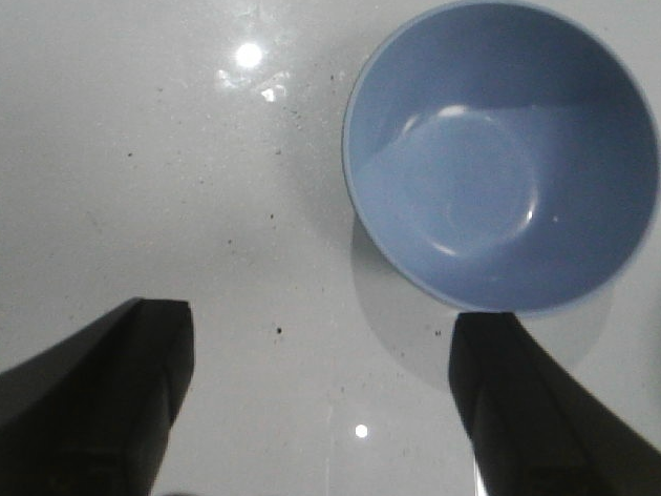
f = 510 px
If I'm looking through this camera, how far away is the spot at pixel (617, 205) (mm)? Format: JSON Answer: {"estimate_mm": 228}
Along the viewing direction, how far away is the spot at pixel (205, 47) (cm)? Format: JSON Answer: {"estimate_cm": 27.6}
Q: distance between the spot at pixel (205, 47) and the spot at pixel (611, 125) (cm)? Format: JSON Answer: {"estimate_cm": 20.7}
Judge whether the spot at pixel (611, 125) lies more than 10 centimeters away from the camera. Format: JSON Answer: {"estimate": true}
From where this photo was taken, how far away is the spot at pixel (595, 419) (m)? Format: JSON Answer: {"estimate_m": 0.078}
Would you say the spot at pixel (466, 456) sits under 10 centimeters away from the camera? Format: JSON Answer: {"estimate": false}
